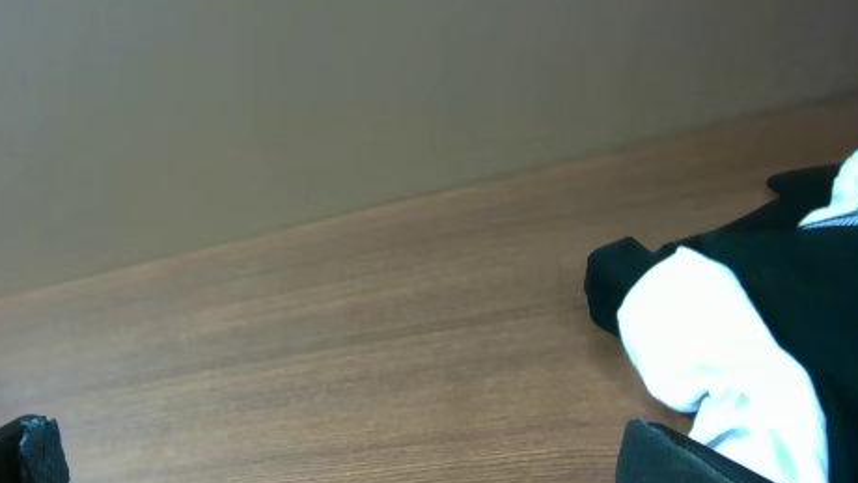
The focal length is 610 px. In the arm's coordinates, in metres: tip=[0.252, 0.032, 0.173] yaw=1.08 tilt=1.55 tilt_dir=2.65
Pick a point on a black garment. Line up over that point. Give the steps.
Black garment: pixel (842, 284)
Going straight down, the gripper lands: below the picture
Gap right in the picture ≈ 0.226 m
Gap up in the picture ≈ 0.206 m
Picture right, in the arm's axes = (cos(yaw), sin(yaw)) = (cos(1.08), sin(1.08)) = (0.471, 0.882)
Picture up, in the arm's axes = (-sin(yaw), cos(yaw)) = (-0.882, 0.471)
Move = gap right × picture right + gap up × picture up = 0.226 × (0.471, 0.882) + 0.206 × (-0.882, 0.471) = (-0.075, 0.296) m
Goal = tip + move = (0.252, 0.032) + (-0.075, 0.296) = (0.177, 0.328) m
Length of the move = √((-0.075)² + 0.296²) = 0.305 m
Already lined up (within 0.02 m)? 0.305 ≥ 0.02, so no
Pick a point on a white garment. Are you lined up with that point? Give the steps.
White garment: pixel (717, 370)
Going straight down, the gripper lands: below the picture
Gap right in the picture ≈ 0.134 m
Gap up in the picture ≈ 0.156 m
Picture right, in the arm's axes = (cos(yaw), sin(yaw)) = (cos(1.08), sin(1.08)) = (0.471, 0.882)
Picture up, in the arm's axes = (-sin(yaw), cos(yaw)) = (-0.882, 0.471)
Move = gap right × picture right + gap up × picture up = 0.134 × (0.471, 0.882) + 0.156 × (-0.882, 0.471) = (-0.074, 0.192) m
Goal = tip + move = (0.252, 0.032) + (-0.074, 0.192) = (0.178, 0.224) m
Length of the move = √((-0.074)² + 0.192²) = 0.206 m
Lined up (within 0.02 m)? 0.206 ≥ 0.02, so no
